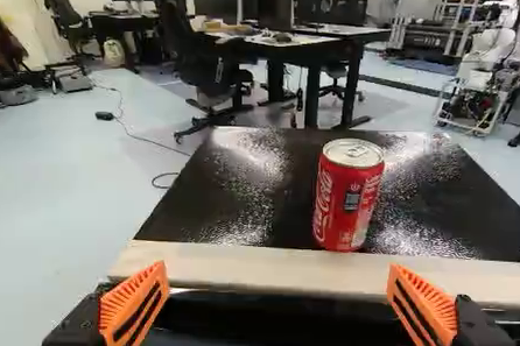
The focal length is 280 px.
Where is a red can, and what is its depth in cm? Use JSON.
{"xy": [352, 163], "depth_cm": 23.4}
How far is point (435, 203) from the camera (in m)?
0.357
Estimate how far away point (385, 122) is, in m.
2.842
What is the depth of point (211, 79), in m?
1.906
